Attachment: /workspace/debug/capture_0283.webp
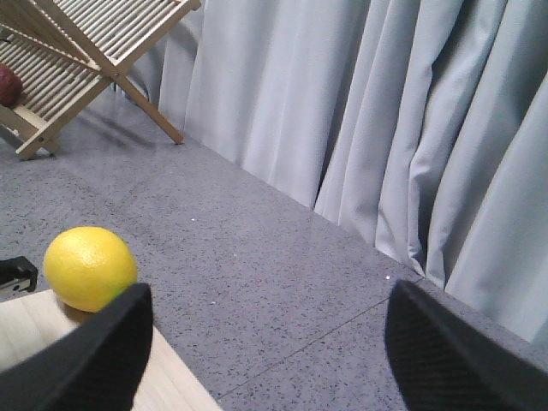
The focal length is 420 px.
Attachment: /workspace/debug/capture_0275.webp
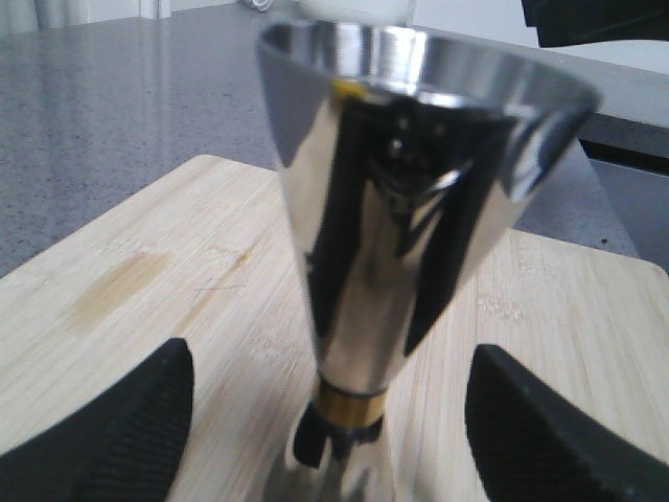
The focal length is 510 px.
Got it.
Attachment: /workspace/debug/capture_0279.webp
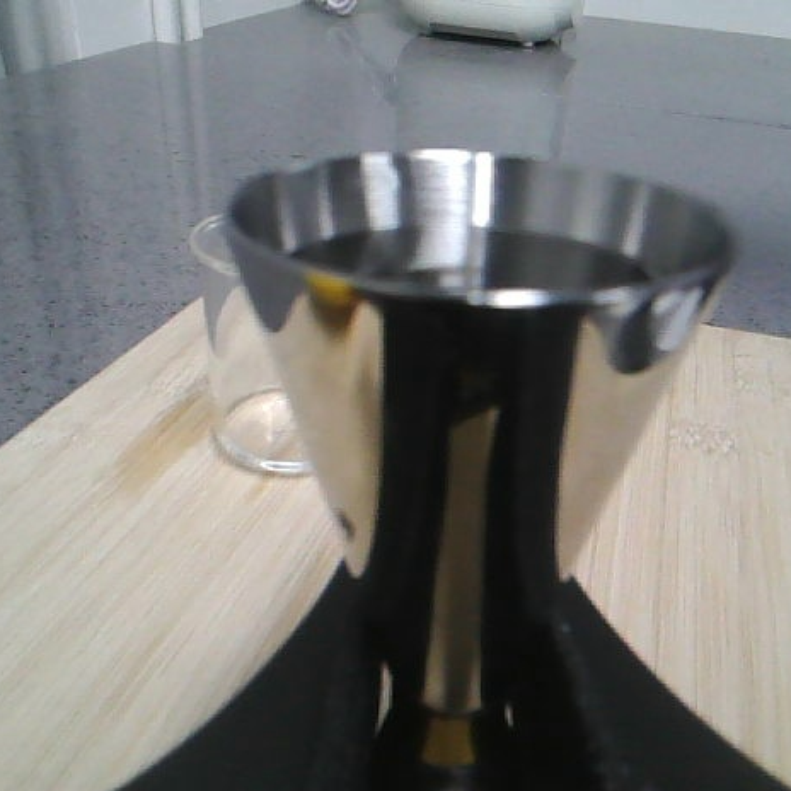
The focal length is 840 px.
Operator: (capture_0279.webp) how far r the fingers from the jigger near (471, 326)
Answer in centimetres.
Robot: approx. 7.0 cm
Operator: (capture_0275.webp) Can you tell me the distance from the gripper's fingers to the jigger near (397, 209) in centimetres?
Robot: approx. 6.6 cm
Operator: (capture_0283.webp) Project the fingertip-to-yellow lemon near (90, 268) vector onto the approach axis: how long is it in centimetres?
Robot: approx. 19.0 cm
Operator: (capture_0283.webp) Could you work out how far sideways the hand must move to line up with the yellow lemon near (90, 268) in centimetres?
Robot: left: 14.2 cm
